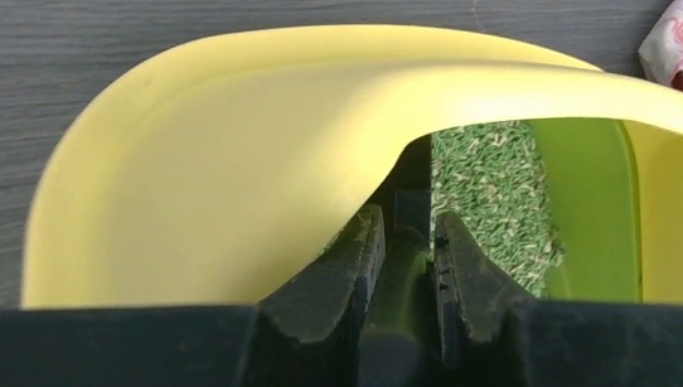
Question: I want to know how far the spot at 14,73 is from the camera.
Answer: about 21.4 centimetres

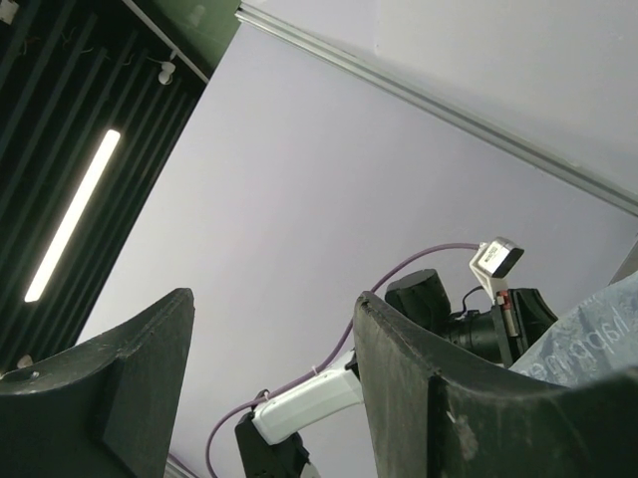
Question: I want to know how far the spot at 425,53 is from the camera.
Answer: about 77.5 centimetres

